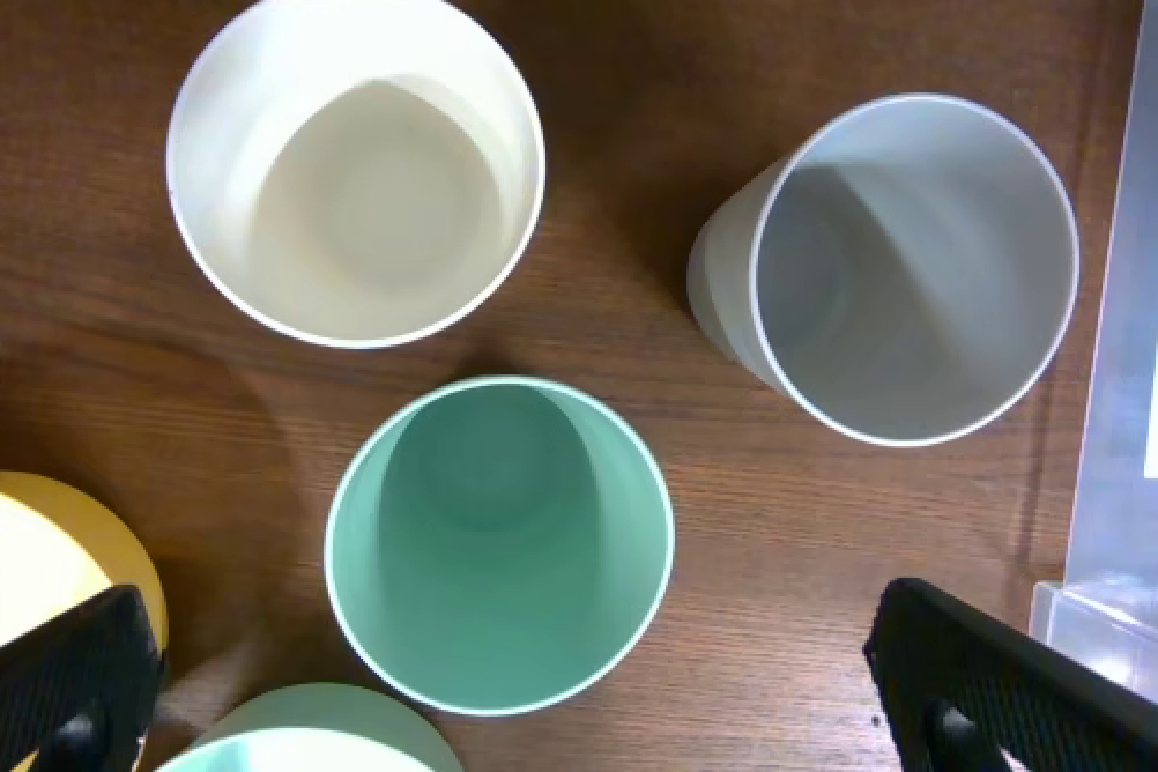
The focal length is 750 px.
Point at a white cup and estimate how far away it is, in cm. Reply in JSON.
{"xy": [886, 255], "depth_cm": 22.8}
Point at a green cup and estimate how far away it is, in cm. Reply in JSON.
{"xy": [502, 516], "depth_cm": 24.8}
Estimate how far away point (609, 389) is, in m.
0.249
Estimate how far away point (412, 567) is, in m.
0.214
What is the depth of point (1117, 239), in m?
0.253
